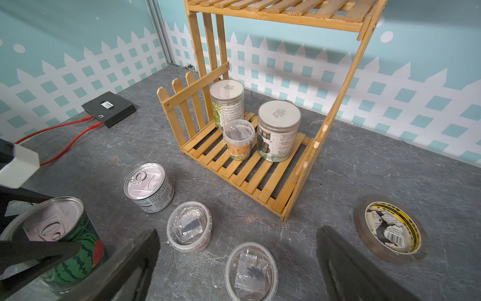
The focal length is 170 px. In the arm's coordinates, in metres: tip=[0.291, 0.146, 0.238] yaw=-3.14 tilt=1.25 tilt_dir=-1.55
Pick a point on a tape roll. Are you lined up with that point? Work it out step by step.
Tape roll: at (390, 230)
Going straight down, the gripper lands at: (242, 289)
Error right in the image ≈ 0.253 m
Error up in the image ≈ 0.080 m
Image right, in the arm's axes = (cos(yaw), sin(yaw)) = (cos(-3.14), sin(-3.14)) = (-1.000, -0.002)
Image up, in the arm's axes = (-sin(yaw), cos(yaw)) = (0.002, -1.000)
Move = error right × image right + error up × image up = 0.253 × (-1.000, -0.002) + 0.080 × (0.002, -1.000) = (-0.253, -0.081) m
New position = tip + move = (0.291, 0.146) + (-0.253, -0.081) = (0.038, 0.065) m
Length of the move = √((-0.253)² + (-0.081)²) = 0.266 m
Lined up (within 0.02 m)? 0.266 ≥ 0.02, so no
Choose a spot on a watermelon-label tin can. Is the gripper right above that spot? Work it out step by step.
Watermelon-label tin can: at (51, 234)
Going straight down, the gripper lands at: (242, 289)
Error right in the image ≈ -0.233 m
Error up in the image ≈ 0.039 m
Image right, in the arm's axes = (cos(yaw), sin(yaw)) = (cos(-3.14), sin(-3.14)) = (-1.000, -0.002)
Image up, in the arm's axes = (-sin(yaw), cos(yaw)) = (0.002, -1.000)
Move = error right × image right + error up × image up = -0.233 × (-1.000, -0.002) + 0.039 × (0.002, -1.000) = (0.233, -0.039) m
New position = tip + move = (0.291, 0.146) + (0.233, -0.039) = (0.524, 0.107) m
Length of the move = √(0.233² + (-0.039)²) = 0.236 m
Lined up (within 0.02 m)? 0.236 ≥ 0.02, so no
